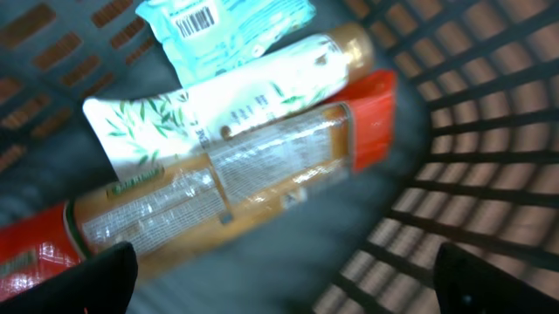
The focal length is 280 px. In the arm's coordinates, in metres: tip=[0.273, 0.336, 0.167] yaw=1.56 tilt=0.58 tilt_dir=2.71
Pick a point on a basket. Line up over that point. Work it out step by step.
Basket: pixel (463, 187)
Spot straight below the gripper: (239, 217)
Offset right in the image: about 0.166 m
Offset up in the image: about 0.022 m
Image right, in the arm's axes = (cos(yaw), sin(yaw)) = (cos(1.56), sin(1.56)) = (0.011, 1.000)
Image up, in the arm's axes = (-sin(yaw), cos(yaw)) = (-1.000, 0.011)
Move = offset right * image right + offset up * image up = 0.166 * (0.011, 1.000) + 0.022 * (-1.000, 0.011) = (-0.020, 0.166) m
Goal = tip + move = (0.273, 0.336) + (-0.020, 0.166) = (0.253, 0.502) m
Length of the move = sqrt((-0.020)^2 + 0.166^2) = 0.167 m
Lined up already (within 0.02 m)? 0.167 >= 0.02, so no
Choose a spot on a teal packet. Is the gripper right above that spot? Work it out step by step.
Teal packet: pixel (214, 34)
Spot straight below the gripper: (239, 217)
Offset right in the image: about -0.021 m
Offset up in the image: about 0.127 m
Image right, in the arm's axes = (cos(yaw), sin(yaw)) = (cos(1.56), sin(1.56)) = (0.011, 1.000)
Image up, in the arm's axes = (-sin(yaw), cos(yaw)) = (-1.000, 0.011)
Move = offset right * image right + offset up * image up = -0.021 * (0.011, 1.000) + 0.127 * (-1.000, 0.011) = (-0.127, -0.020) m
Goal = tip + move = (0.273, 0.336) + (-0.127, -0.020) = (0.146, 0.316) m
Length of the move = sqrt((-0.127)^2 + (-0.020)^2) = 0.129 m
Lined up (within 0.02 m)? 0.129 >= 0.02, so no
